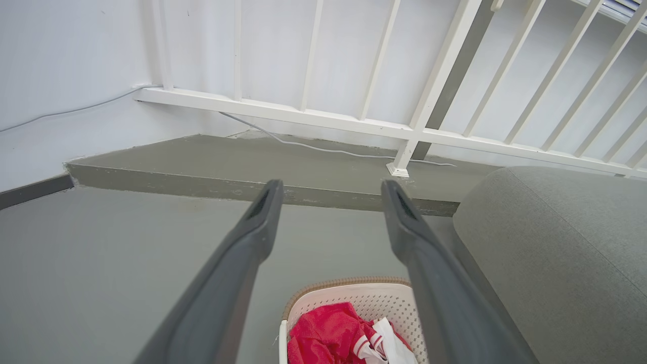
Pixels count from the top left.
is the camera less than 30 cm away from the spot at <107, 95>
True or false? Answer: false
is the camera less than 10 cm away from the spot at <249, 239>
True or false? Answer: true
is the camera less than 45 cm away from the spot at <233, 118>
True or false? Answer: false
